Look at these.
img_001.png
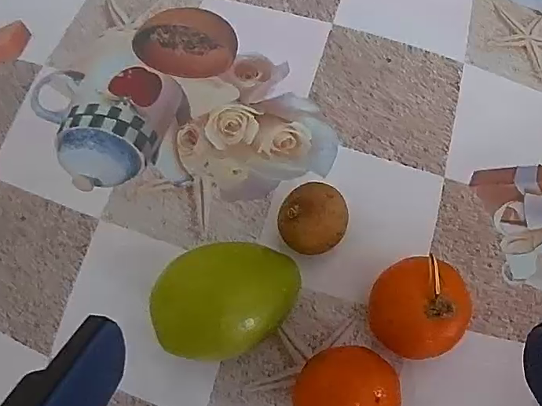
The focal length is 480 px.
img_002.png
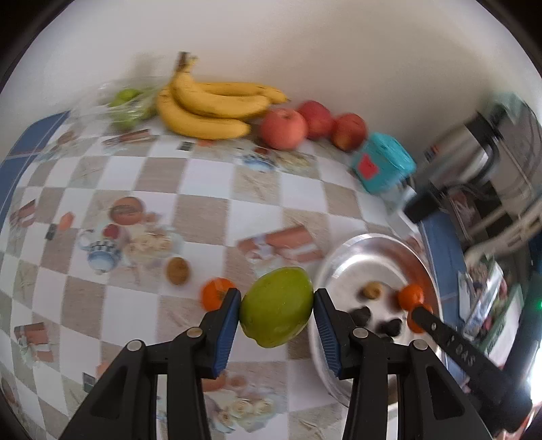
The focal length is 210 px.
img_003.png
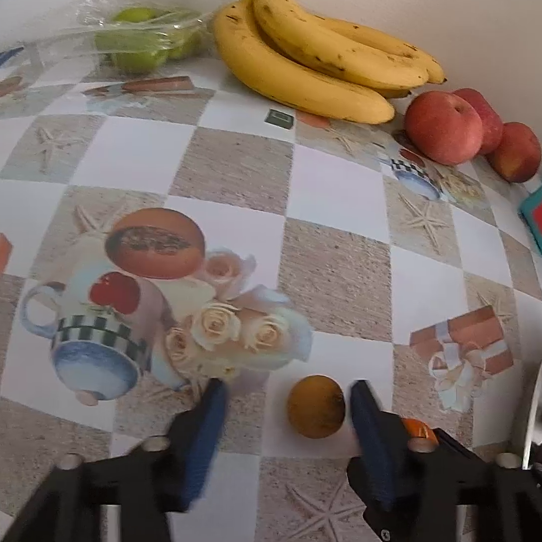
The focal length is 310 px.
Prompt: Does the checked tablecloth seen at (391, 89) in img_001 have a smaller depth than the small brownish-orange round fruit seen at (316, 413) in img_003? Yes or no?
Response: No

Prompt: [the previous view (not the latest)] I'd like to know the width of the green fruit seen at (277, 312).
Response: 0.045 metres

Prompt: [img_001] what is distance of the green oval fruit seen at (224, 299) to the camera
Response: 0.146 metres

